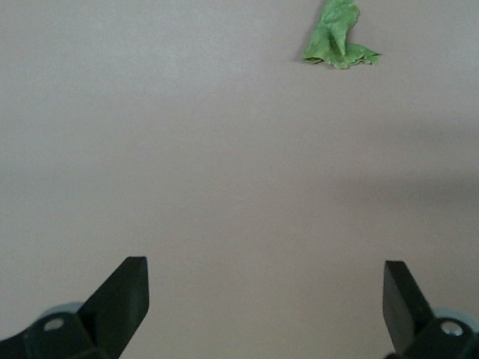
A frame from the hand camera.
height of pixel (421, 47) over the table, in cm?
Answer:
Its height is 0.0cm.
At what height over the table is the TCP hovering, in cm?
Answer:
I'd estimate 43.2cm.
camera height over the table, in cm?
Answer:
The camera is at 58.8cm.
